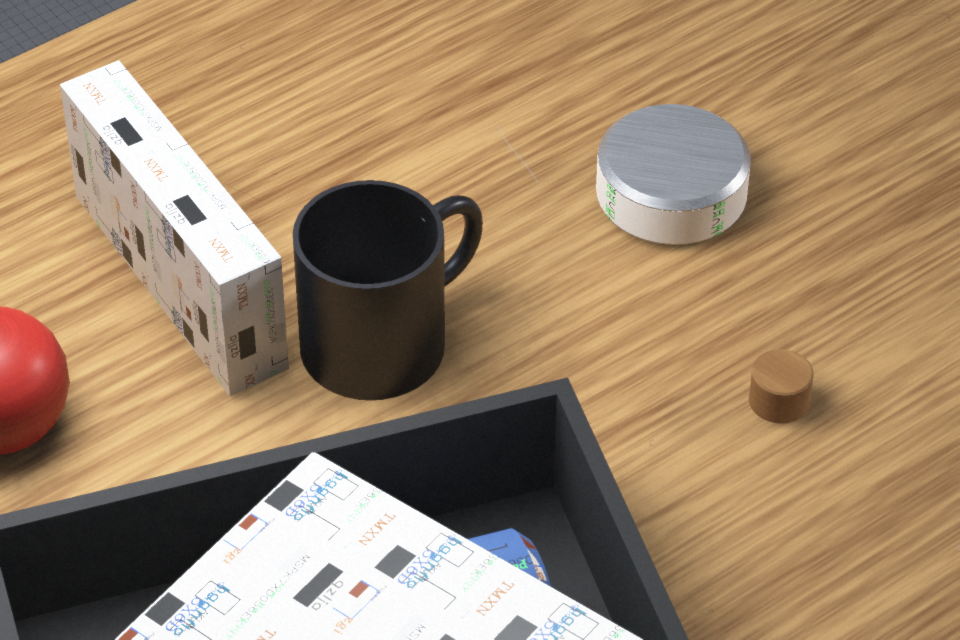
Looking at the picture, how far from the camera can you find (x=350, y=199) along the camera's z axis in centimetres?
146.4

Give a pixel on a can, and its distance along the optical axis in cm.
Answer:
(672, 174), 153.7 cm

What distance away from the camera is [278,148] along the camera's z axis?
1600 mm

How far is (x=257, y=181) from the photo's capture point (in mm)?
1581

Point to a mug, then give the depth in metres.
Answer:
[380,318], 1.424 metres

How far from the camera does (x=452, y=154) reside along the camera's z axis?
1597 mm

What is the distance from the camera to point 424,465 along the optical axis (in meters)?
1.382

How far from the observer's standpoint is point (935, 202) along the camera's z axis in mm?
1572

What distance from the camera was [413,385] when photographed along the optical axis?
1.473 metres

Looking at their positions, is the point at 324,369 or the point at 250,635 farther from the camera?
the point at 324,369

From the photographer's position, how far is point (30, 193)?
1.574 meters

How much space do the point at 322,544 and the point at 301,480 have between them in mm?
45

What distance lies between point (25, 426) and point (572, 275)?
0.317 meters

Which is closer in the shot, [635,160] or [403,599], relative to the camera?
[403,599]

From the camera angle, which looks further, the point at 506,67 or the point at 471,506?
the point at 506,67

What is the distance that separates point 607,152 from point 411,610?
40.2 centimetres

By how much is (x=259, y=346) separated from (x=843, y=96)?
399 millimetres

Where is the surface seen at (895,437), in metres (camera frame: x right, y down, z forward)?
(0.217, 0.061, 1.455)

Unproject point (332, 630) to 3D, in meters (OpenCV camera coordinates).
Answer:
(-0.065, 0.137, 1.233)
